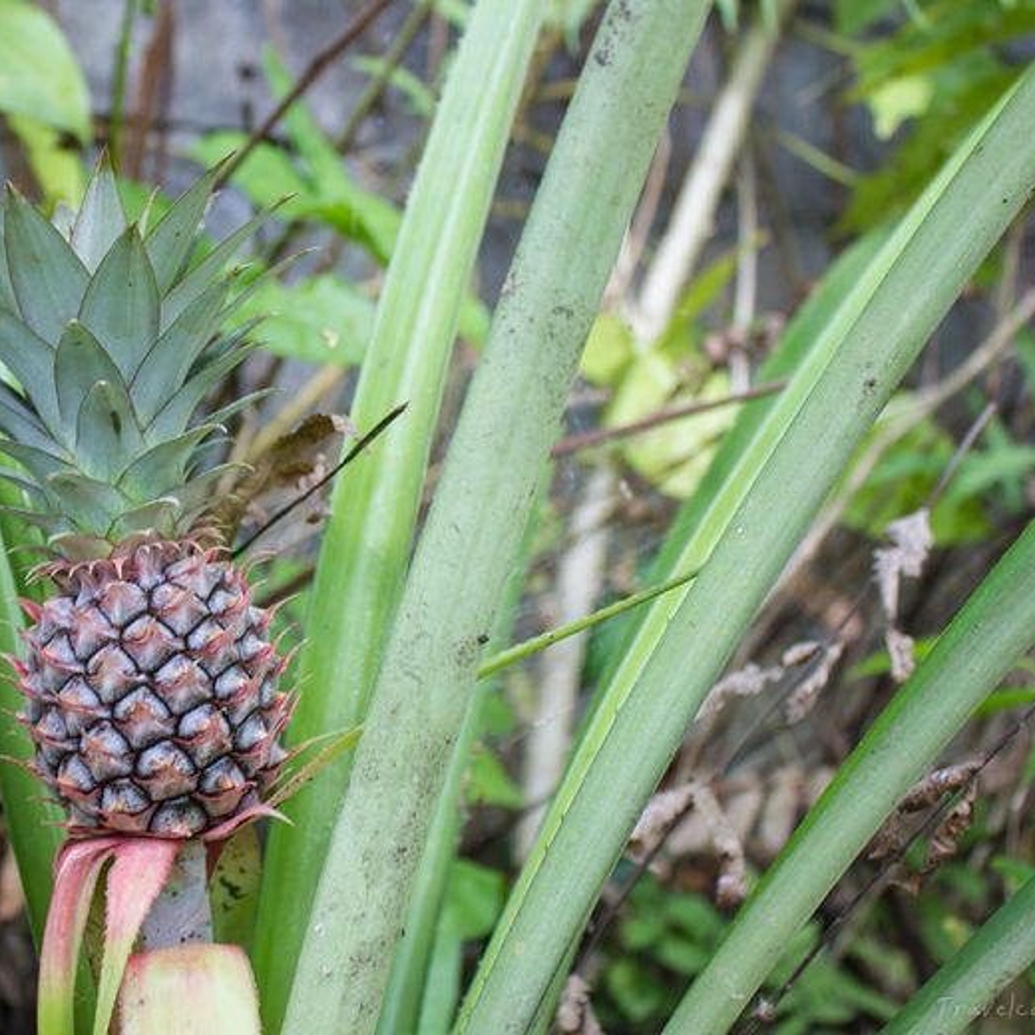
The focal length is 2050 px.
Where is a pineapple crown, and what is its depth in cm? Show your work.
Position in the image: (94, 353)
Opposite edges: (18, 194), (146, 532)
Apparent size = √((146 − 18)² + (532 − 194)²) = 361 px
Real size ≈ 11.4 cm
Distance from the camera = focal length × real size / apparent size = 2050 × 11.4 / 361 = 64.7 cm
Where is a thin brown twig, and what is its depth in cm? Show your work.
Position in the image: (657, 420)
Opposite edges: (550, 450), (785, 383)
Apparent size = √((785 − 550)² + (450 − 383)²) = 244 px
Real size ≈ 11.0 cm
Distance from the camera = focal length × real size / apparent size = 2050 × 11.0 / 244 = 92.4 cm
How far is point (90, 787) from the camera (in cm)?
63.5
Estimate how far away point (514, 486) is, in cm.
60.2
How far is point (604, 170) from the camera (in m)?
0.595
